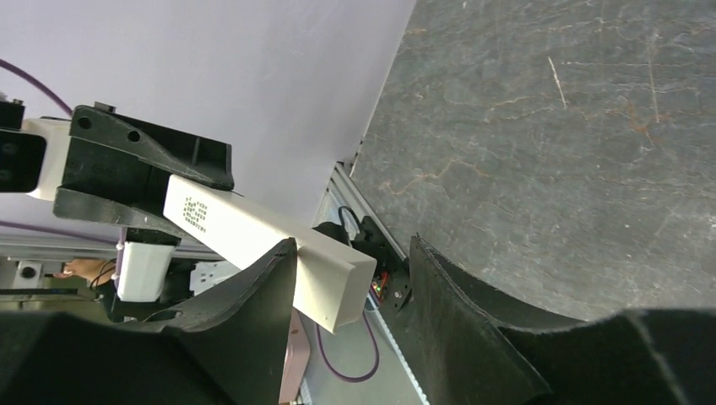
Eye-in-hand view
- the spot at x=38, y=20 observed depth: 0.558 m
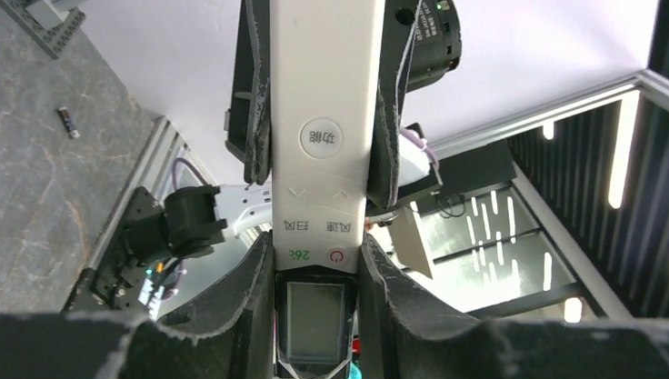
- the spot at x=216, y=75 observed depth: 0.721 m
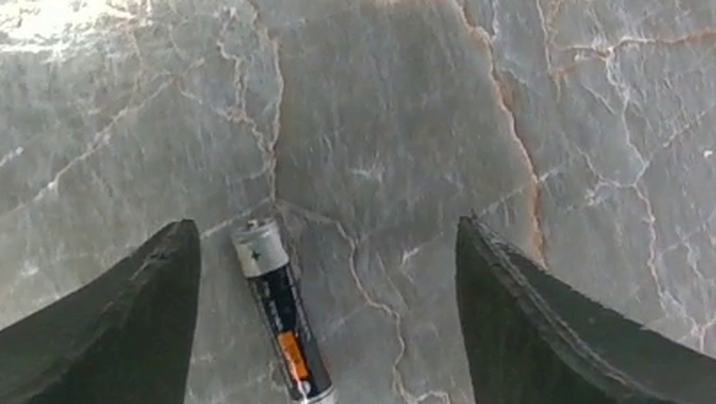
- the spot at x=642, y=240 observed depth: 0.187 m
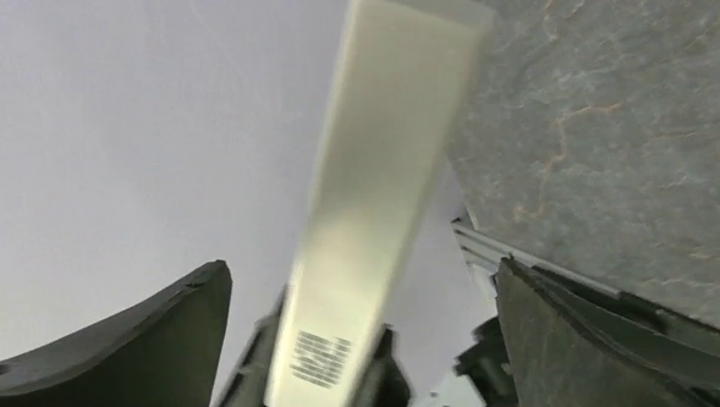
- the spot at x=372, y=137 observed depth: 0.121 m
